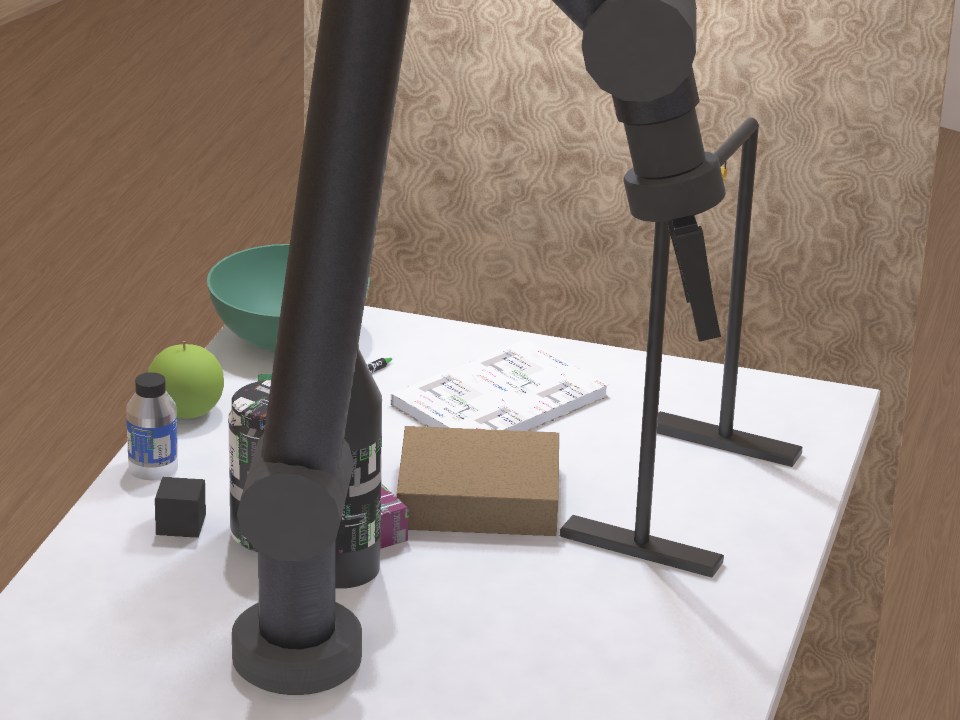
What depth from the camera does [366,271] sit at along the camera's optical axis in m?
2.227

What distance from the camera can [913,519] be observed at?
4097 mm

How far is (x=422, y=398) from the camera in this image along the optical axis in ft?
9.299

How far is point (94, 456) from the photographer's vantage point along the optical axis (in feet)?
13.752

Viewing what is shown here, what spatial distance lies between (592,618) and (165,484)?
1.453 feet

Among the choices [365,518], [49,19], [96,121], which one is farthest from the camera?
[49,19]

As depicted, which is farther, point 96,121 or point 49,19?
point 49,19

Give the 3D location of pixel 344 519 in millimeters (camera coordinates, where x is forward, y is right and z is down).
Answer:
(2500, -127, 149)

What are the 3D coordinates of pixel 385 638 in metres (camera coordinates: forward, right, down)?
(2.466, -0.087, 0.257)

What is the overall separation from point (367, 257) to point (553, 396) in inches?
26.10

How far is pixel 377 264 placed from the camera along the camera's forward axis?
325.5cm

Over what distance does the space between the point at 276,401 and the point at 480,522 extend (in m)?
0.405

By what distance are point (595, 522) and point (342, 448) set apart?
1.293 ft

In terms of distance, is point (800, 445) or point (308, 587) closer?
point (308, 587)

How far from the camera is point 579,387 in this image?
286.6cm

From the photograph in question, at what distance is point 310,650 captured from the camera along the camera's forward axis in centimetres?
238.4

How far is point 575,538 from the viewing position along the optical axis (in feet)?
8.595
